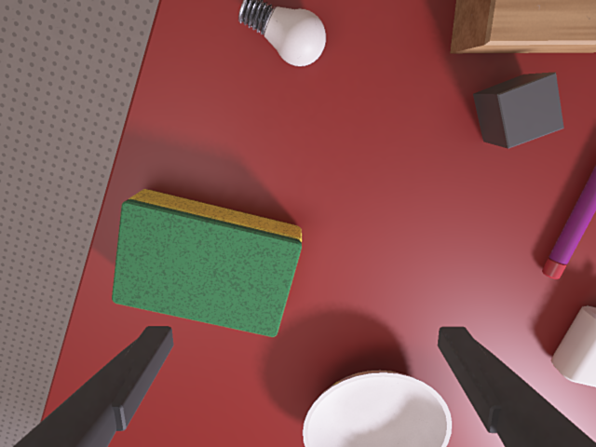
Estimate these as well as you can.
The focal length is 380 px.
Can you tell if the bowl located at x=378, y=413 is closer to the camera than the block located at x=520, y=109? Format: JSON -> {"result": false}
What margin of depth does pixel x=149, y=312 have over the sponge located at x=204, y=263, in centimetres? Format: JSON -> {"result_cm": 4.2}
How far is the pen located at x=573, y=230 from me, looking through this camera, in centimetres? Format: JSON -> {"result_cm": 21.8}
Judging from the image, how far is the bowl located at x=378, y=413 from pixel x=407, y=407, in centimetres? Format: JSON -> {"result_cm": 2.1}
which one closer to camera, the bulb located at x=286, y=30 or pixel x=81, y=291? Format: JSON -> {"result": "bulb located at x=286, y=30"}
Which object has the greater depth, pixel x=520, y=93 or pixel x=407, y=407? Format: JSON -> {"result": "pixel x=407, y=407"}
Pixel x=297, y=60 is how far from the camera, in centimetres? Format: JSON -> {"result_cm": 17.7}
